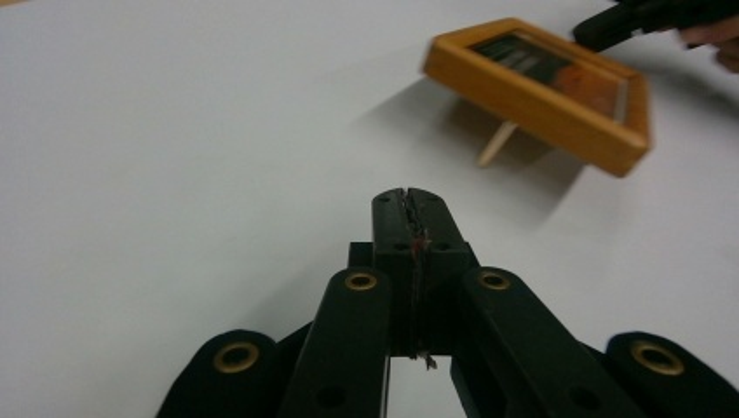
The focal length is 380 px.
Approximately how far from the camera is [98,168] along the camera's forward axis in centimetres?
19.7

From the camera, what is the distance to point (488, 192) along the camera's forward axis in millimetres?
223

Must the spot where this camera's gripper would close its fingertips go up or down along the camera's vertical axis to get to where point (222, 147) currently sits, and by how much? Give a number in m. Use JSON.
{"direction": "up", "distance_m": 0.038}

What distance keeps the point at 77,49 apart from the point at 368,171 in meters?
0.216

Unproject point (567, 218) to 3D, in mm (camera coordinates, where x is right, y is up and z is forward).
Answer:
(115, -5, 220)

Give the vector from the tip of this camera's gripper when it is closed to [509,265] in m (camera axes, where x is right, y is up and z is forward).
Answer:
(0.062, -0.027, 0.084)

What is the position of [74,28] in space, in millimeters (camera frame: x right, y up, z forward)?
(-210, 128, 266)

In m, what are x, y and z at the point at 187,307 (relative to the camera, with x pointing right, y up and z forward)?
(-0.078, -0.042, 0.160)

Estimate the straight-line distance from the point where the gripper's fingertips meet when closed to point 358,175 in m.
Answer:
0.109

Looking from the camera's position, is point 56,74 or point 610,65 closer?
point 56,74

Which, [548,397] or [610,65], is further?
[610,65]

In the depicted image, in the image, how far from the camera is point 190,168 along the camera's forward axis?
8.08 inches

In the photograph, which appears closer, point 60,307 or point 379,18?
point 60,307

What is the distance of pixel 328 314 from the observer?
0.208 feet

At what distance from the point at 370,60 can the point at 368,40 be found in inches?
1.08

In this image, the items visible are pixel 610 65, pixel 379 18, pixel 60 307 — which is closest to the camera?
pixel 60 307

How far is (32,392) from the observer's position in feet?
0.443

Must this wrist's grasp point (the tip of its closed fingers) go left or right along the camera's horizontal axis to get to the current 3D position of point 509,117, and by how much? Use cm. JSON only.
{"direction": "right", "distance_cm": 6.2}

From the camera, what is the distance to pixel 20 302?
153mm

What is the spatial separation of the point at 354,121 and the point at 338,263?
10.5 centimetres

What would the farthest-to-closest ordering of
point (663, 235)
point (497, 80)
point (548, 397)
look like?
point (663, 235)
point (497, 80)
point (548, 397)

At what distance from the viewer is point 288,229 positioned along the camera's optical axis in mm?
190

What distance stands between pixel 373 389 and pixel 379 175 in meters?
0.176

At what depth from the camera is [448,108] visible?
26.5 cm

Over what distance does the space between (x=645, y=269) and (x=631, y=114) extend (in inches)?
3.33

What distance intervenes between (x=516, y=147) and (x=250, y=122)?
0.173 m

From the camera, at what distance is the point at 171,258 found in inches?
6.79
